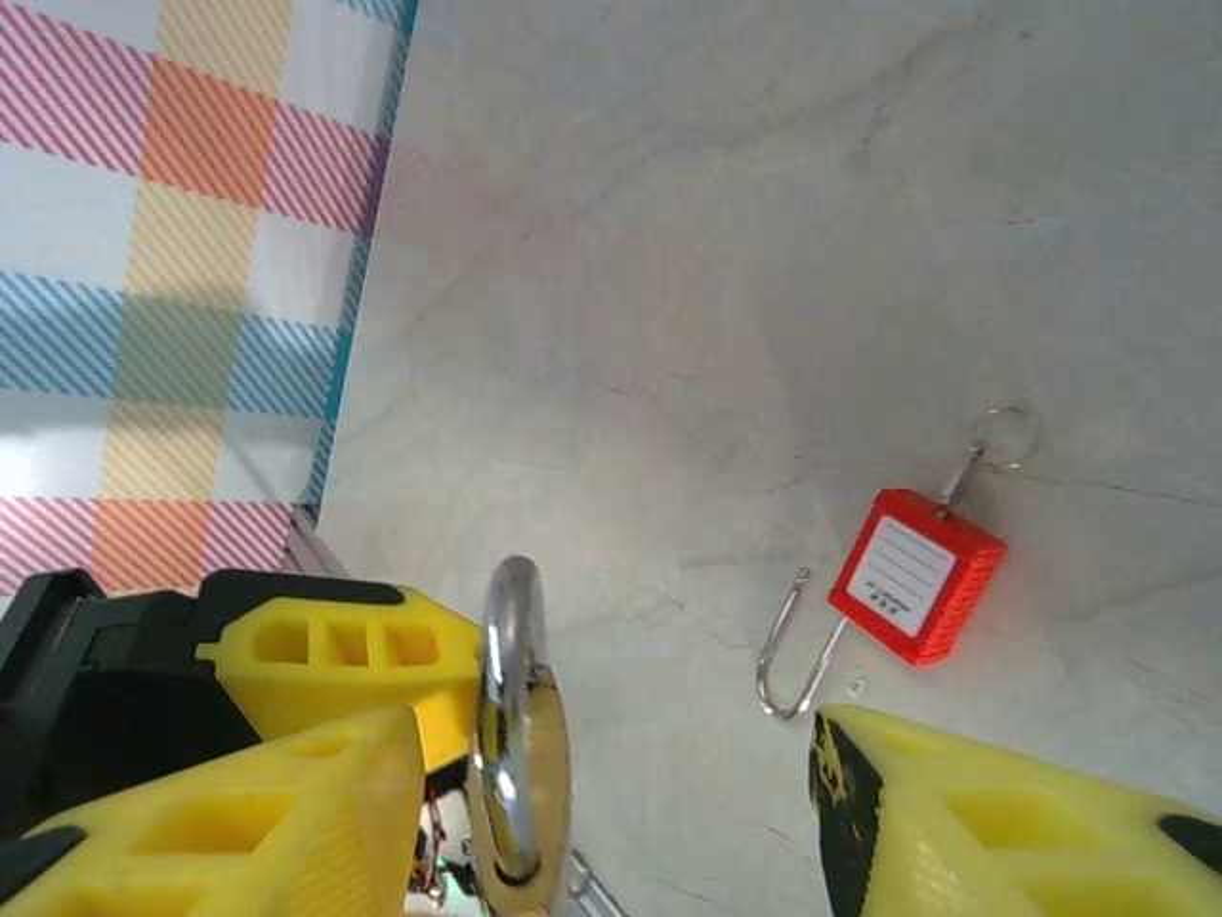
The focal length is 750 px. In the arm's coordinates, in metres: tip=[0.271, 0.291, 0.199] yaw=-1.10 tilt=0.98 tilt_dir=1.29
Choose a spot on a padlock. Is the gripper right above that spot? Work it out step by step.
Padlock: pixel (919, 568)
Going straight down, the gripper lands at: (1083, 640)
Error right in the picture ≈ -0.039 m
Error up in the picture ≈ 0.021 m
Picture right, in the arm's axes = (cos(yaw), sin(yaw)) = (cos(-1.10), sin(-1.10)) = (0.454, -0.891)
Picture up, in the arm's axes = (-sin(yaw), cos(yaw)) = (0.891, 0.454)
Move = error right × picture right + error up × picture up = -0.039 × (0.454, -0.891) + 0.021 × (0.891, 0.454) = (0.001, 0.044) m
New position = tip + move = (0.271, 0.291) + (0.001, 0.044) = (0.272, 0.335) m
Distance to move = √(0.001² + 0.044²) = 0.044 m
Lined up (within 0.02 m)? 0.044 ≥ 0.02, so no
